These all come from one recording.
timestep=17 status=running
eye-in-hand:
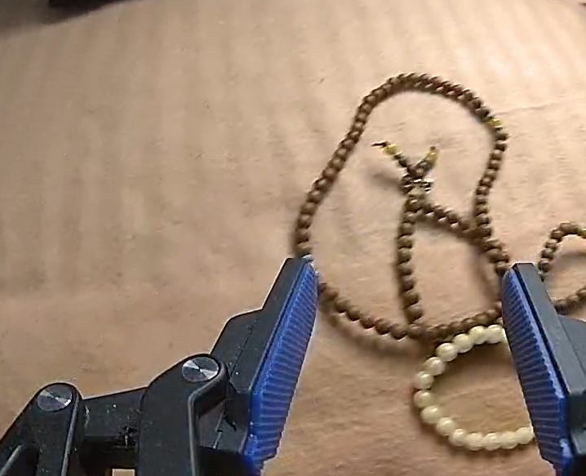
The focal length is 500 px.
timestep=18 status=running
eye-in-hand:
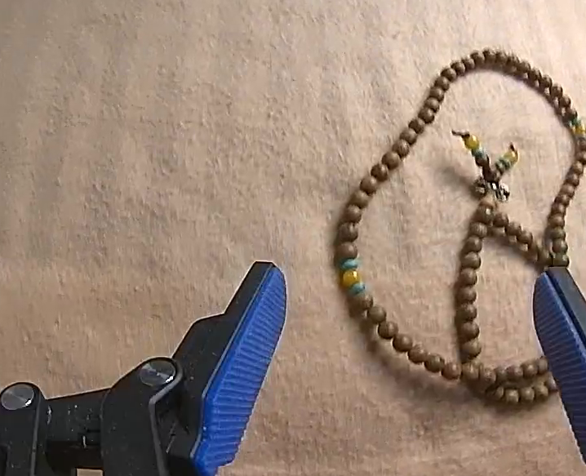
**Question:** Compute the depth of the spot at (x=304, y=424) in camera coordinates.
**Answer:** 16.0 cm

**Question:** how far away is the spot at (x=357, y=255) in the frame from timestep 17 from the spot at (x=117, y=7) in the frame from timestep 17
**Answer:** 21.6 cm

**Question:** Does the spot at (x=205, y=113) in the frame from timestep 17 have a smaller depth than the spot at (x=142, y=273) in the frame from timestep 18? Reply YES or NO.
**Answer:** NO

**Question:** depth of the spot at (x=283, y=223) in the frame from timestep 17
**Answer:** 23.0 cm

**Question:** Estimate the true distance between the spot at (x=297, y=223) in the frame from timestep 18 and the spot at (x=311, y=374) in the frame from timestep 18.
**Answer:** 5.2 cm

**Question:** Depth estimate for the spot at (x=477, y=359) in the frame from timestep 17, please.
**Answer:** 20.5 cm

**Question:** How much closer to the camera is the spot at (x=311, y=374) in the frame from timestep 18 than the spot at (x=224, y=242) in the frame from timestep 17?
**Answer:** 6.2 cm

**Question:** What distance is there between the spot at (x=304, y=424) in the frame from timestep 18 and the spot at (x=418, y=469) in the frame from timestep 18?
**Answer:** 4.3 cm

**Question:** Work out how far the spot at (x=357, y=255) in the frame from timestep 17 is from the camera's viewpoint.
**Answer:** 22.4 cm

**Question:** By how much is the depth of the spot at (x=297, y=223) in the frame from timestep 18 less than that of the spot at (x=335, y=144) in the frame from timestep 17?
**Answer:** 7.1 cm

